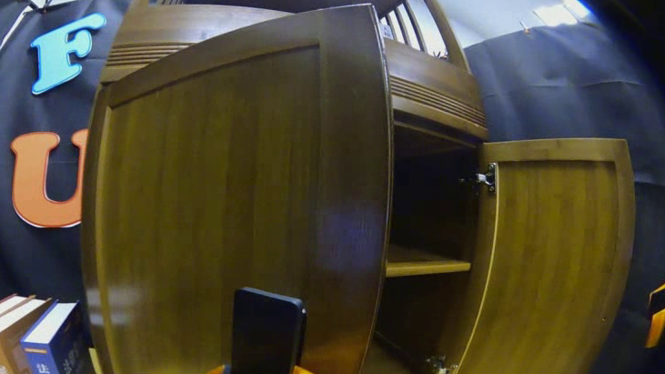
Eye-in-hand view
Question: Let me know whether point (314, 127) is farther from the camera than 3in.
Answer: yes

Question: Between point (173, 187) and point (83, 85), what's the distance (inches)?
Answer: 28.4in

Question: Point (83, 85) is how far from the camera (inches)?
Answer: 20.8in

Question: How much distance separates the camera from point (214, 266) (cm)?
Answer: 15.7cm

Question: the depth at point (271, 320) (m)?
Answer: 0.099m

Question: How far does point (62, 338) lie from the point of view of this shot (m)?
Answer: 0.186m

